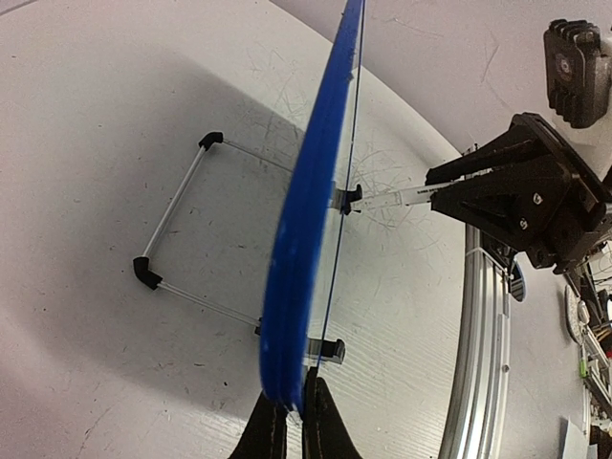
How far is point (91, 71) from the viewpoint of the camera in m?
0.268

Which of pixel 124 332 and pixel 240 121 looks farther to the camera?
pixel 240 121

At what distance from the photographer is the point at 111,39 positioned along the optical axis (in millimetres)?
301

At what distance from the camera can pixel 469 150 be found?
63.1 cm

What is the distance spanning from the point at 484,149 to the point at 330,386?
212mm

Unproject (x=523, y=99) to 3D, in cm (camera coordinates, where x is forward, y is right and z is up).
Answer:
(50.4, 44.5, 24.4)

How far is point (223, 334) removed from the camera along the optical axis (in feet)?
0.738

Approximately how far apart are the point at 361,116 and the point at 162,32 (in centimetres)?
31.2

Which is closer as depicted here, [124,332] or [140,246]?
[124,332]

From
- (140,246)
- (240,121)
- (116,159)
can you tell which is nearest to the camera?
(140,246)

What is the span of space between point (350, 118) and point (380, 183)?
0.113 metres

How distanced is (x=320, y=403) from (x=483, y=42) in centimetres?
63.8

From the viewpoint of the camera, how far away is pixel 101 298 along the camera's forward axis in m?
0.191

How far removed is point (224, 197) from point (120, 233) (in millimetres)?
97

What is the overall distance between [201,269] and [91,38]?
0.307 meters

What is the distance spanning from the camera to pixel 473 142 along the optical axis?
0.612 m

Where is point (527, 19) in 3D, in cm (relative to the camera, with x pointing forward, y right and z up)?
(40.1, 41.0, 36.4)

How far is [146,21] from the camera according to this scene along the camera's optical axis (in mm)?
345

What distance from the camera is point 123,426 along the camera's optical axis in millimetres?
159

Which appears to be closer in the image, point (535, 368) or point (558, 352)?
point (535, 368)

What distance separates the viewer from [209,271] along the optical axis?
0.243 metres

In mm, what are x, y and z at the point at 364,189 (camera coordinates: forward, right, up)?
(387, 81, 41)

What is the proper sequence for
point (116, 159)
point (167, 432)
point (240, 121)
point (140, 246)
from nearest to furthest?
point (167, 432)
point (140, 246)
point (116, 159)
point (240, 121)
